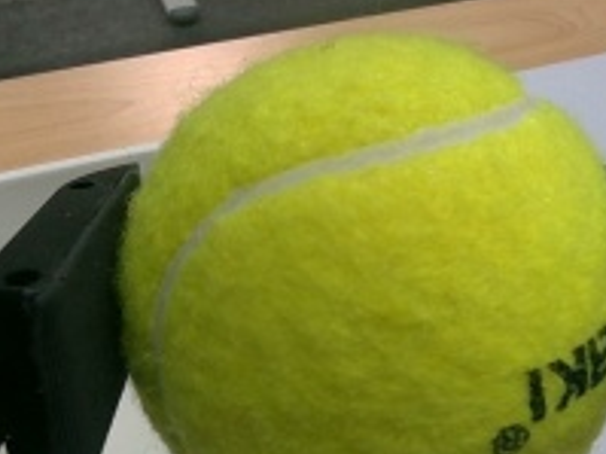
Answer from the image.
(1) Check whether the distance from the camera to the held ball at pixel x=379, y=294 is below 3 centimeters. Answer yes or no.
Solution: no
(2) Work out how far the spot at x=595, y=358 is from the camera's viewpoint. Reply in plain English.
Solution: It's roughly 7.6 centimeters from the lens.
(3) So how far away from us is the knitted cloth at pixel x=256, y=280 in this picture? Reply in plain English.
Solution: I can't see the knitted cloth here.
